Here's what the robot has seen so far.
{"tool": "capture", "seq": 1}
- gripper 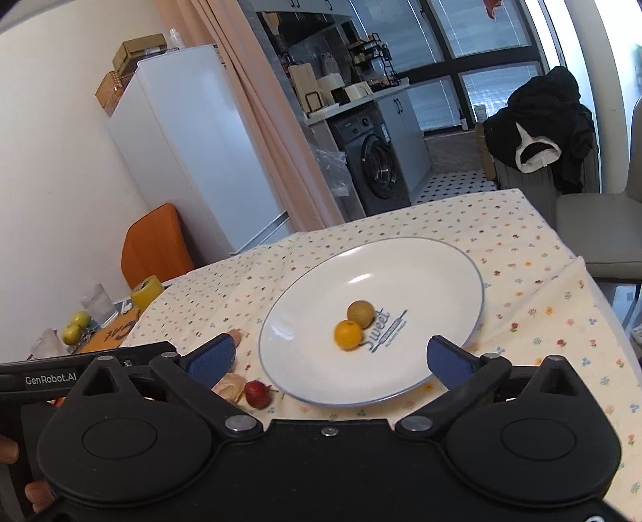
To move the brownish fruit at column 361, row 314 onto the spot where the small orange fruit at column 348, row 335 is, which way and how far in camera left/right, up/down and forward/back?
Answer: Left by 13 millimeters, down by 16 millimeters and back by 13 millimeters
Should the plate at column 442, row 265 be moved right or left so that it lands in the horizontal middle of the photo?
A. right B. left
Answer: B.
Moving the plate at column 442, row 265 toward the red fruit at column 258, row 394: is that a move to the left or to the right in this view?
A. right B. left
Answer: B.
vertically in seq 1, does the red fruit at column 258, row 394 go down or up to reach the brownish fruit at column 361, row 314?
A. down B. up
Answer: B.
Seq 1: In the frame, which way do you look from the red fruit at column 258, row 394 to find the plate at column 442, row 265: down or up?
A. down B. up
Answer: B.
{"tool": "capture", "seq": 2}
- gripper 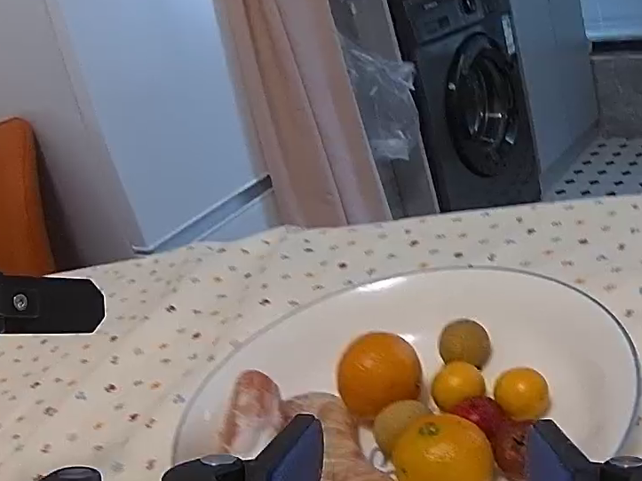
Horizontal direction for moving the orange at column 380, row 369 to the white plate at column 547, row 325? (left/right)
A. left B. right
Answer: B.
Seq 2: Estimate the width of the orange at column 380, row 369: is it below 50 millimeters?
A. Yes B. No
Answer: A.
